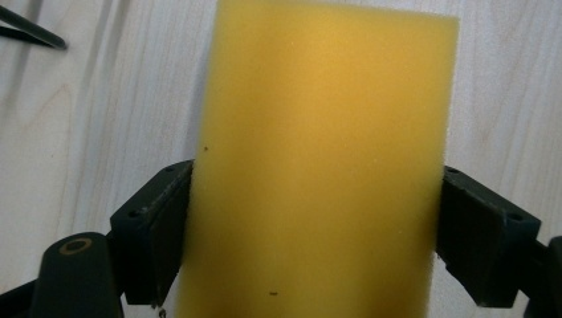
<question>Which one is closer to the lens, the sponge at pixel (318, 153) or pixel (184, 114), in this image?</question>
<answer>In the depth comparison of the sponge at pixel (318, 153) and pixel (184, 114), the closer one is the sponge at pixel (318, 153).</answer>
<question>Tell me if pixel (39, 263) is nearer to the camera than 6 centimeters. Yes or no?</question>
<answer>no</answer>
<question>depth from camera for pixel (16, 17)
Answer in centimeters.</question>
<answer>Pixel (16, 17) appears at a camera distance of 9.2 centimeters.</answer>
